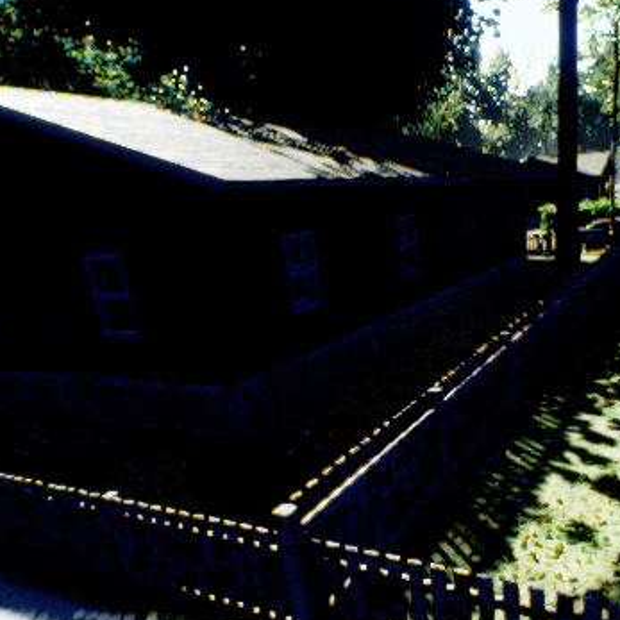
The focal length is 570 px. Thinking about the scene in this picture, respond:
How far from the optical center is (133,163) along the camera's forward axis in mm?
10806

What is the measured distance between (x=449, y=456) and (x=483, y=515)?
1069mm

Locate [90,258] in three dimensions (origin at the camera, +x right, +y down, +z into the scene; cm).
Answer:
(-398, -82, 1206)

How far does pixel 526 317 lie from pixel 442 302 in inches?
310

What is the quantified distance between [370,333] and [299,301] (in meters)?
6.32

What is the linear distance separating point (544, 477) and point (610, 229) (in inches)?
1110

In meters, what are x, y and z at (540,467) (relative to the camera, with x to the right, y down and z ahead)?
(3.46, 2.36, 7.86)

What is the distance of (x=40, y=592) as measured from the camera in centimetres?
687

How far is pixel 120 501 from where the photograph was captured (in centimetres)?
622

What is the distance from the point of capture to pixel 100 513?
6492 mm

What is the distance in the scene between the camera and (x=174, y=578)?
604 centimetres

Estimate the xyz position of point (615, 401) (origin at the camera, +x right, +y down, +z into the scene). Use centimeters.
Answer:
(581, 171, 988)

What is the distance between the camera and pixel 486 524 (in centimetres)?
665

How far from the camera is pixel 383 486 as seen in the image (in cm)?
616

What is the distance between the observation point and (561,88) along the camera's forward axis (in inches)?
801

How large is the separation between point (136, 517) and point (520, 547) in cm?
425

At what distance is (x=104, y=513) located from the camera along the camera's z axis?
6.46 m
